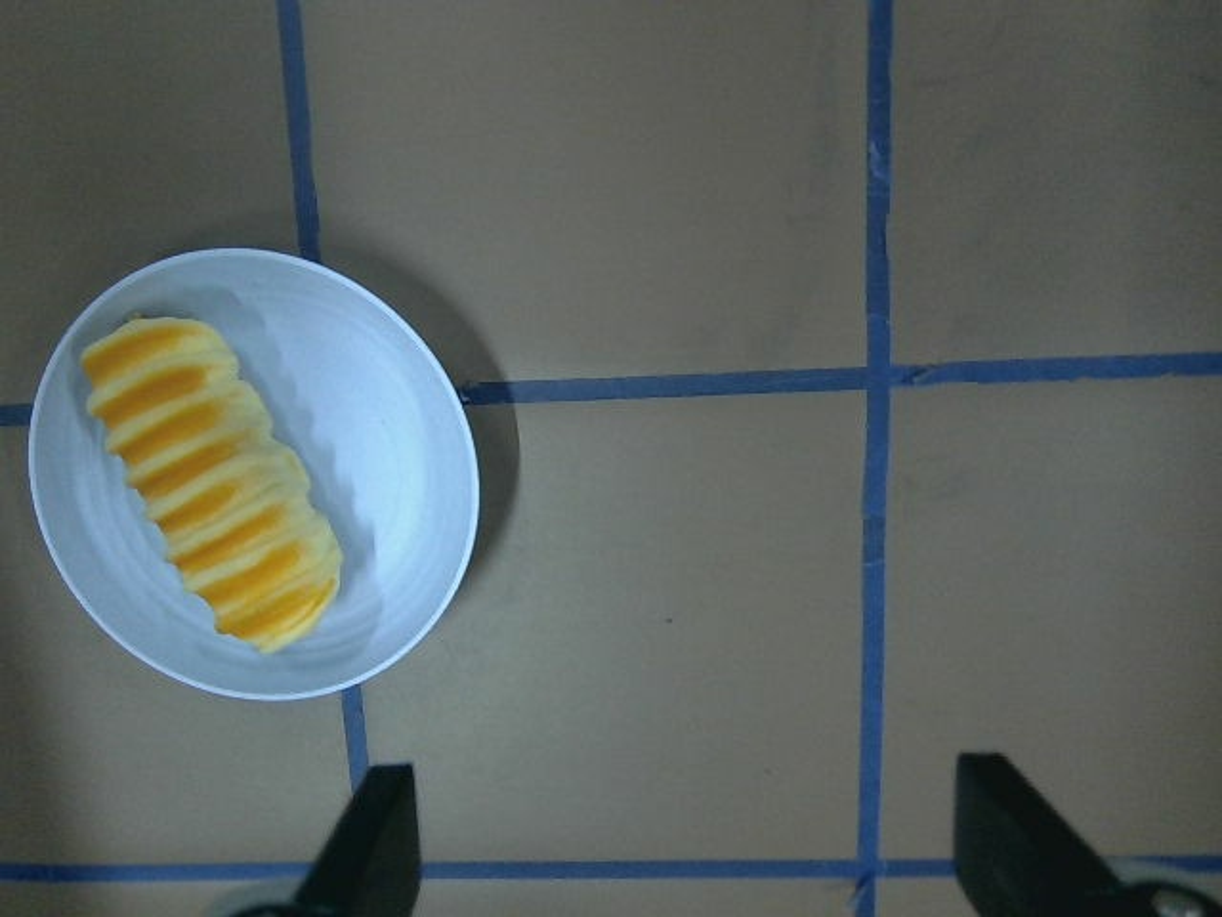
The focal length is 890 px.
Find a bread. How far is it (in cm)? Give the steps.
Location: (222, 488)
Endpoints: (128, 321), (304, 634)
Apparent span = sqrt((304 - 128)^2 + (634 - 321)^2) = 359 px
True span: about 14.8 cm
Depth = focal length * true span / apparent span = 890 * 14.8 / 359 = 36.7 cm
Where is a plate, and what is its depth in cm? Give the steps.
Location: (358, 396)
Endpoints: (253, 251), (253, 698)
Apparent span = 698 - 251 = 447 px
True span: about 19.7 cm
Depth = focal length * true span / apparent span = 890 * 19.7 / 447 = 39.2 cm
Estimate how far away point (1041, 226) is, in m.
0.37
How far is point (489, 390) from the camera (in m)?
0.39
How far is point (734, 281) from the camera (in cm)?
37.7
